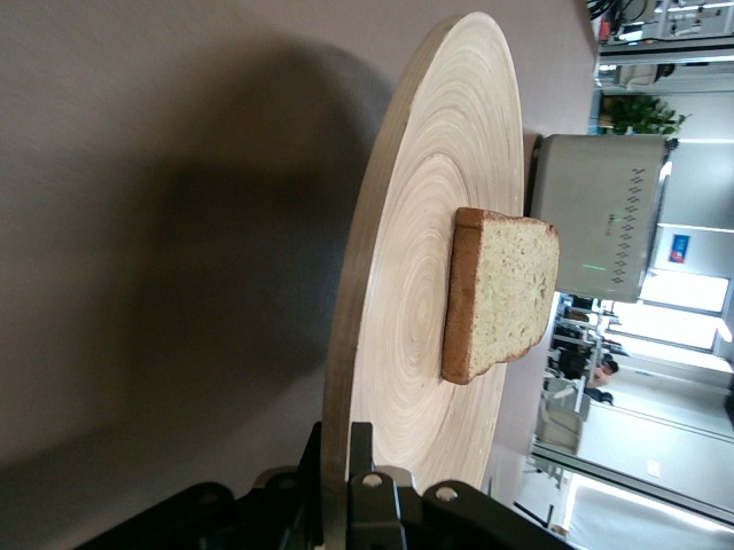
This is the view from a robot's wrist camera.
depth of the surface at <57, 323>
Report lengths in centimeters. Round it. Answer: 13
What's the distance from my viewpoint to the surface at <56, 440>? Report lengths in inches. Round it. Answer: 5
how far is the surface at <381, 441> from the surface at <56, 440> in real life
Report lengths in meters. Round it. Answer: 0.14
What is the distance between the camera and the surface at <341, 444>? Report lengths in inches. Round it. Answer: 5
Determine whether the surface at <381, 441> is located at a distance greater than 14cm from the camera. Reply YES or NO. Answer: YES.
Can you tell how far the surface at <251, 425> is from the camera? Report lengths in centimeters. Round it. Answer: 21
